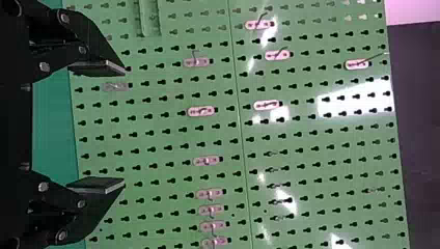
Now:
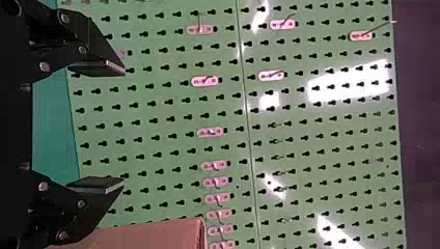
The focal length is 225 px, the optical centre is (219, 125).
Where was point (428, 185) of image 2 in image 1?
out of view
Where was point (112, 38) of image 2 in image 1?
hidden
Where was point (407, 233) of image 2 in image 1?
out of view
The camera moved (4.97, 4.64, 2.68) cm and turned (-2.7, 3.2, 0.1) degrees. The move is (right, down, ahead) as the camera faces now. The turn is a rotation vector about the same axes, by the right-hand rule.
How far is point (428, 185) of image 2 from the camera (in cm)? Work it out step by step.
Same point in image 1: out of view, so can't triangulate
Depth by eye ~ 78.2 cm
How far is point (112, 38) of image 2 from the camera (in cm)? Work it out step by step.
Same point in image 1: hidden, so can't triangulate
Depth by eye ~ 65.3 cm
